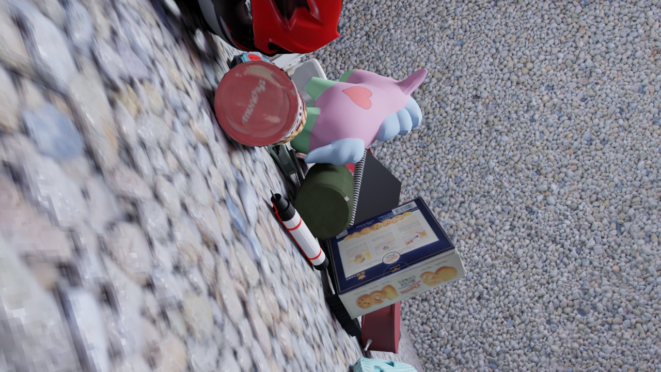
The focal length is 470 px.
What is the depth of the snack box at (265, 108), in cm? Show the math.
Opposite edges: (214, 108), (306, 108)
Real size ≈ 8.8 cm
Size in pixels = 306 − 214 = 92 px
Distance from the camera = focal length × real size / size in pixels = 470 × 8.8 / 92 = 45.0 cm
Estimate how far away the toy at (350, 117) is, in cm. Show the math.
Opposite edges: (291, 144), (426, 70)
Real size ≈ 21.6 cm
Size in pixels = √((426 − 291)² + (144 − 70)²) = 154 px
Distance from the camera = focal length × real size / size in pixels = 470 × 21.6 / 154 = 65.9 cm
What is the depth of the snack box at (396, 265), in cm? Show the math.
Opposite edges: (337, 295), (454, 245)
Real size ≈ 15.9 cm
Size in pixels = √((454 − 337)² + (295 − 245)²) = 127 px
Distance from the camera = focal length × real size / size in pixels = 470 × 15.9 / 127 = 58.8 cm
